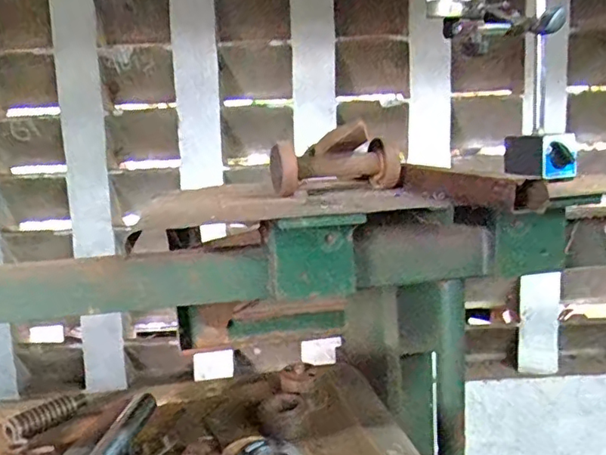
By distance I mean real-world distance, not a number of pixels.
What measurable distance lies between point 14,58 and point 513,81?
1.227 meters

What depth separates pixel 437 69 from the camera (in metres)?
1.361

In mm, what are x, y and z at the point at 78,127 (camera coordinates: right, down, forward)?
(-591, -263, 1478)

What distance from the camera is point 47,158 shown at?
151.0 centimetres

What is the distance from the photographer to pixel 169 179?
1.521 meters

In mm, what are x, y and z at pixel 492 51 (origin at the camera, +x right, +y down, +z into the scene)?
(441, -411, 1308)

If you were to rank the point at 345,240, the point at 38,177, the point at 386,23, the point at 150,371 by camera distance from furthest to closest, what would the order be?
the point at 150,371, the point at 38,177, the point at 386,23, the point at 345,240

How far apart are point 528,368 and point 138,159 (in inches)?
50.99

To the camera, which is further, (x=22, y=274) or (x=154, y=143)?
(x=154, y=143)

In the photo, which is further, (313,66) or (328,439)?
(313,66)

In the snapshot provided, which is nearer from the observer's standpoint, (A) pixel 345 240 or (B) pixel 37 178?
(A) pixel 345 240

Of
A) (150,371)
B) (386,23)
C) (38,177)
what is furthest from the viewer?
(150,371)

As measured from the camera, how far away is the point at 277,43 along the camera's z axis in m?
1.401

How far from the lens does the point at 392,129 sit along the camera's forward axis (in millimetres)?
1450

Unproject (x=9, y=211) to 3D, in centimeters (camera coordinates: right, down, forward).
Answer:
(-80.6, -4.5, 154.3)

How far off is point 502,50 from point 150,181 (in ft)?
3.097

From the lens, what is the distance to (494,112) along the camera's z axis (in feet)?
4.582

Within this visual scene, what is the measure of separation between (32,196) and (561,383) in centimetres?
165.1

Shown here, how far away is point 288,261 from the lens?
1.748 feet

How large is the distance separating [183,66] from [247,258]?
0.993 meters

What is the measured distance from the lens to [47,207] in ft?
5.067

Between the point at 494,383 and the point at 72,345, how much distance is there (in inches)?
48.98

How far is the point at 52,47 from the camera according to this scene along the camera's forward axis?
141.4 cm
